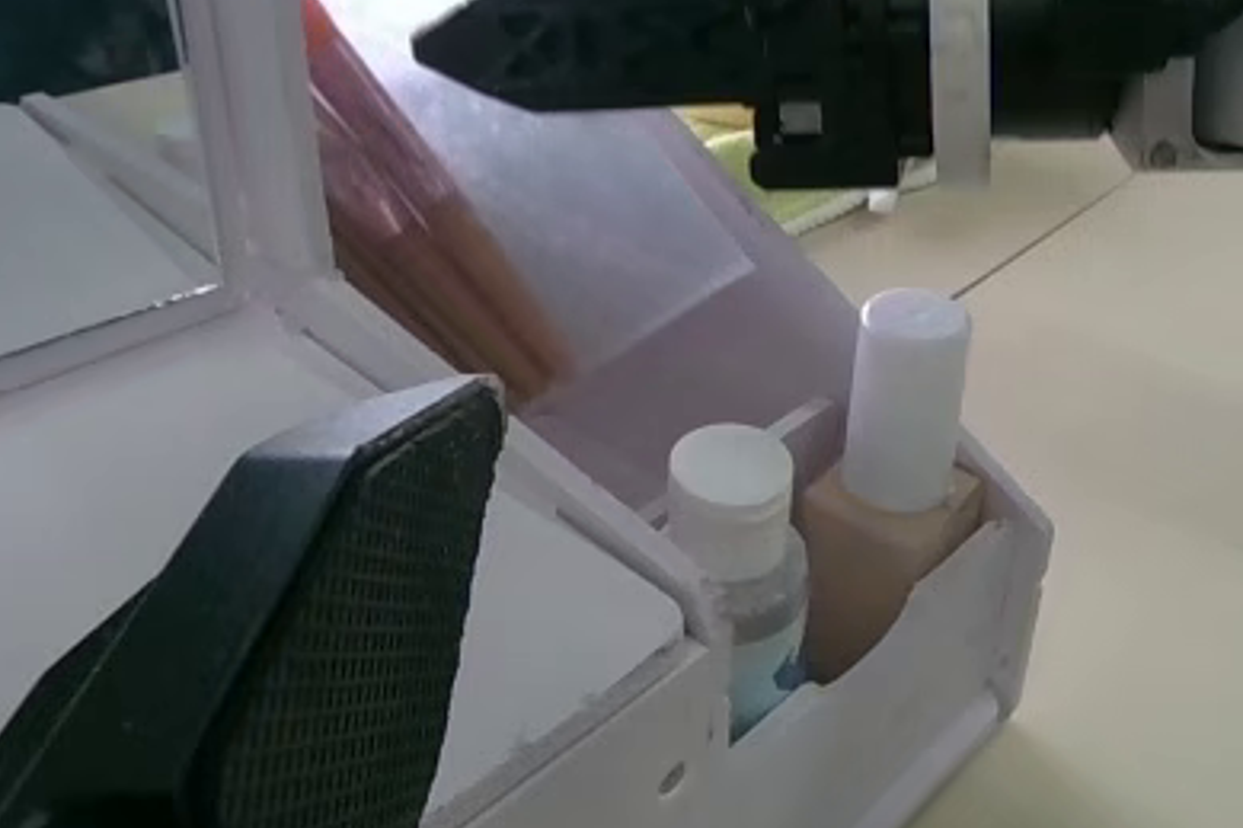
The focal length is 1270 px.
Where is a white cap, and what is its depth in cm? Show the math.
Location: (909, 353)
Endpoints: (893, 509), (919, 293)
Size in the image = sqrt((919 - 893)^2 + (509 - 293)^2) = 218 px
Actual size: about 4.7 cm
Depth = focal length * actual size / size in the image = 1270 * 4.7 / 218 = 27.4 cm
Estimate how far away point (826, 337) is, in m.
0.300
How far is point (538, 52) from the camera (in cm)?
25.1
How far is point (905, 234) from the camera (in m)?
0.557
